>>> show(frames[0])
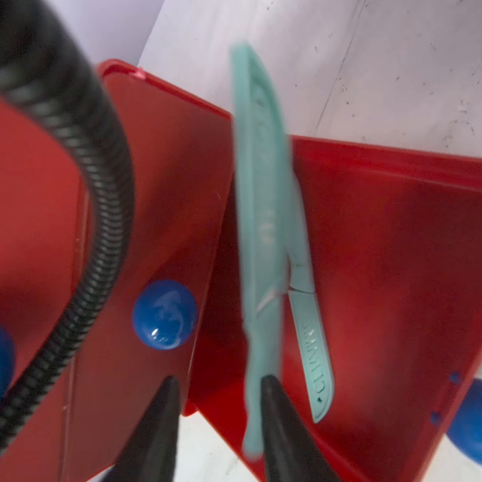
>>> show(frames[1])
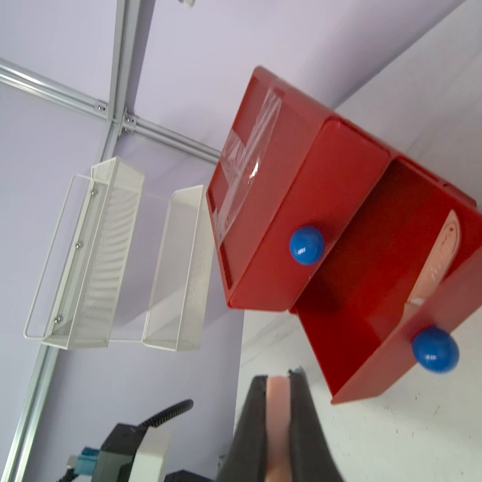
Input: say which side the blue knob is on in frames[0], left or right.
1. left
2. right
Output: 1.
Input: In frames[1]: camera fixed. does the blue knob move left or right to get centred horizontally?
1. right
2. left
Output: 2.
